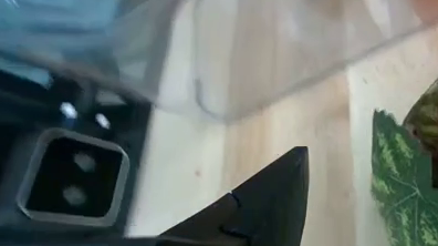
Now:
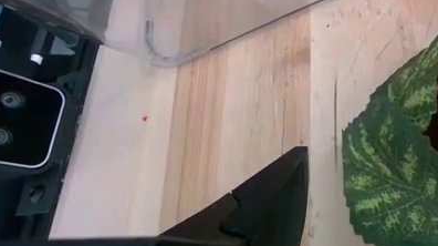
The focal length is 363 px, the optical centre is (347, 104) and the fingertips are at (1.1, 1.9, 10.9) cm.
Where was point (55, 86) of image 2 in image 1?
[117, 144]
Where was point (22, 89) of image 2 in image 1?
[91, 151]
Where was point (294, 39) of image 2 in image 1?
[334, 94]
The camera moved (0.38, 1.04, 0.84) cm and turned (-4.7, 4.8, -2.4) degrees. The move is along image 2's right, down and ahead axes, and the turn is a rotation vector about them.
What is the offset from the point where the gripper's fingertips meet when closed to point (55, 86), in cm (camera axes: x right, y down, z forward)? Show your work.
Same point in image 1: (117, 144)
Lens distortion: small
Without the rotation = (117, 144) rotated by (4.7, -4.8, 2.4) degrees = (72, 105)
Disparity in y = 105 - 86 = 19 px
Pixels from centre = 105 - 104 = 1 px
Depth = (focal length * move down - pixels from centre * move ahead) / disparity = (363 * 1.04 - 1 * 0.84) / 19 = (377.52 - 0.84) / 19 = 376.68 / 19 = 19.8 cm
Right of the camera ~ -16.1 cm
Down from the camera ~ -1.0 cm
Offset = (right, down, depth) - fingertips = (-16.1, -1.0, 19.8) - (1.1, 1.9, 10.9) = (-17.2, -2.9, 8.9) cm
Between the fingers? no
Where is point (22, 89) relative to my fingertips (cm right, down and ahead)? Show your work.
Same point in image 1: (91, 151)
Lens distortion: small
Without the rotation = (91, 151) rotated by (4.7, -4.8, 2.4) degrees = (43, 111)
Disparity in y = 111 - 89 = 22 px
Pixels from centre = 111 - 104 = 7 px
Depth = (focal length * move down - pixels from centre * move ahead) / disparity = (363 * 1.04 - 7 * 0.84) / 22 = (377.52 - 5.88) / 22 = 371.64 / 22 = 16.9 cm
Right of the camera ~ -15.3 cm
Down from the camera ~ -0.7 cm
Offset = (right, down, depth) - fingertips = (-15.3, -0.7, 16.9) - (1.1, 1.9, 10.9) = (-16.4, -2.6, 6.0) cm
Between the fingers? no
